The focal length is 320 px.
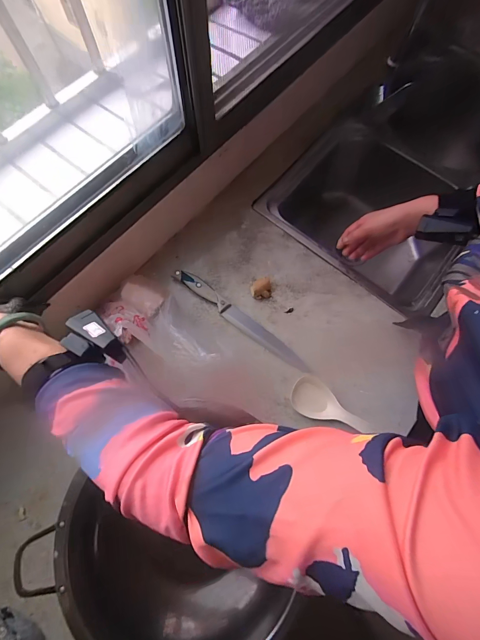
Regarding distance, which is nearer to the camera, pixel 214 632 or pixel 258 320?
pixel 214 632

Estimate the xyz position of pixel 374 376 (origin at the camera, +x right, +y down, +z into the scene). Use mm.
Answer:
(250, 104, 594)

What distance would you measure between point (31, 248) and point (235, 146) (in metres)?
0.426

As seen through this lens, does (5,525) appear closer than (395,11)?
Yes

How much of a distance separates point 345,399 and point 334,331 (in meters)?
0.127

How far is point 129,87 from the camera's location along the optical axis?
0.603 meters

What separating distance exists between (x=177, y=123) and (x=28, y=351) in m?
0.407

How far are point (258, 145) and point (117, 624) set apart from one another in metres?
0.861

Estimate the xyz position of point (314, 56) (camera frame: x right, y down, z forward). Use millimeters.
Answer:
(153, -540, 659)

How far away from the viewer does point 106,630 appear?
1.315ft

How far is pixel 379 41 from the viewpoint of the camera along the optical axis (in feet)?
2.684

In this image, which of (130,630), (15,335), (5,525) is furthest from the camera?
(5,525)

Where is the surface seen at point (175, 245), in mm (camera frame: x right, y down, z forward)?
(-131, -152, 652)

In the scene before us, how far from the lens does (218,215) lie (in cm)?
70.4

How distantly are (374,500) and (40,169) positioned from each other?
2.203ft

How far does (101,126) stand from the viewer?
608 mm

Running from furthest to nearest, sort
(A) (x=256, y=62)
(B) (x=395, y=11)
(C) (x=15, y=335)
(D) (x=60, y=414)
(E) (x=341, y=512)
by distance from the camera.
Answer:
1. (B) (x=395, y=11)
2. (A) (x=256, y=62)
3. (C) (x=15, y=335)
4. (D) (x=60, y=414)
5. (E) (x=341, y=512)

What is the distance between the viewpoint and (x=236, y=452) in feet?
0.691

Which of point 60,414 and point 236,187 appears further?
point 236,187

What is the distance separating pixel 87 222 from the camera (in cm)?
47.5

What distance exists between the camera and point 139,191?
0.510 metres

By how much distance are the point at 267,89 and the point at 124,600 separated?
0.842 metres

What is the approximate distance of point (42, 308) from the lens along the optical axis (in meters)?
0.494
